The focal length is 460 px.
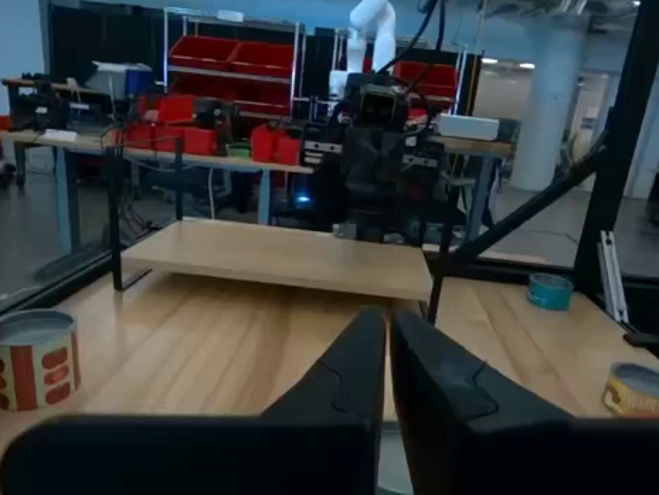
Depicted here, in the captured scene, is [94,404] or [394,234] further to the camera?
[394,234]

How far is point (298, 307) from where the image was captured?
0.596m

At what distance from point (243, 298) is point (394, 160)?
0.866 feet

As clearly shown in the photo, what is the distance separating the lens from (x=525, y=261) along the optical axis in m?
0.818

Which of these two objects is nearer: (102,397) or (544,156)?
(102,397)

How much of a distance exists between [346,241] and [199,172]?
259.0cm

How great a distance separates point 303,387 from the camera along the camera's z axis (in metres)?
0.066

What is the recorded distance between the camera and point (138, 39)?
4.058 metres

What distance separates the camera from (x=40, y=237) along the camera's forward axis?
3.245 meters

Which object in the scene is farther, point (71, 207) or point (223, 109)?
point (71, 207)

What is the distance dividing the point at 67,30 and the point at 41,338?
4.673 meters

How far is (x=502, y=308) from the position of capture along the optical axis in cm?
65.4

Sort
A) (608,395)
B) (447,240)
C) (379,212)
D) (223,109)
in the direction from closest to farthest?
1. (608,395)
2. (447,240)
3. (379,212)
4. (223,109)

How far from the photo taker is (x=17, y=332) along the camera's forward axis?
38.7 centimetres

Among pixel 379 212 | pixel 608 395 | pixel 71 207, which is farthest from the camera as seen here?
pixel 71 207

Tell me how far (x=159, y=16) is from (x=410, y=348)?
4.637m

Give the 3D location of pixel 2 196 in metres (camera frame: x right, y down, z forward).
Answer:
(-2.874, -0.448, 4.161)

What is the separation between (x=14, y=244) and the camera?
3083 millimetres

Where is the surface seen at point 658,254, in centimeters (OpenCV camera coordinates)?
(245.4, 5.3, 327.0)

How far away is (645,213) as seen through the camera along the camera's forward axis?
14.418 feet

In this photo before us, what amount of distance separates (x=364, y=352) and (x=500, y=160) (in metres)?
2.616

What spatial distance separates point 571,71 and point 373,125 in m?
4.145

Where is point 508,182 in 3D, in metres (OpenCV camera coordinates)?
(1.693, -0.616, 4.260)
